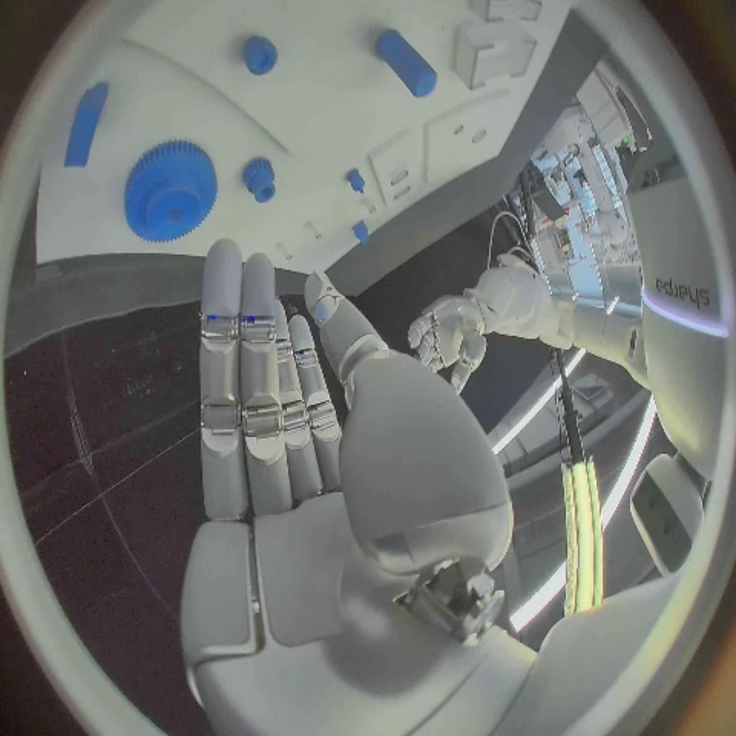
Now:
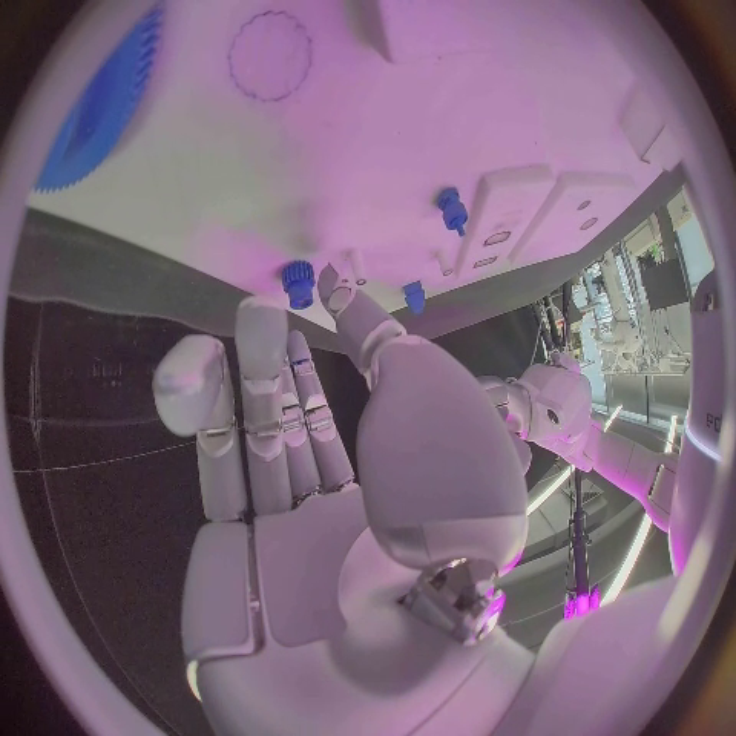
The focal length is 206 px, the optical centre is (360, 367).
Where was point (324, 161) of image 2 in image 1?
[283, 193]
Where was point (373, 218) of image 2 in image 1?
[315, 202]
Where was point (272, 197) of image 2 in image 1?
[263, 215]
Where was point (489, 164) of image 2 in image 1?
[368, 150]
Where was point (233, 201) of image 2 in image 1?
[246, 223]
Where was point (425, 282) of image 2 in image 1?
[368, 220]
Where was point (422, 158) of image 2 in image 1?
[328, 169]
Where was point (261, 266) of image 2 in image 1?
[262, 247]
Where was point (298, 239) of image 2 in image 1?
[279, 227]
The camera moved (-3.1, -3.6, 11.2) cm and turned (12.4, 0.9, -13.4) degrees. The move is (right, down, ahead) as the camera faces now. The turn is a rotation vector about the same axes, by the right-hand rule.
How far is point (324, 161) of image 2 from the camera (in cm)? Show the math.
In image 1: (283, 193)
Lens distortion: too large to triangulate
Depth by eye ≈ 6.9 cm
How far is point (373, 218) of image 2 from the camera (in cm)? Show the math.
In image 1: (315, 202)
Lens distortion: too large to triangulate
Depth by eye ≈ 11.0 cm
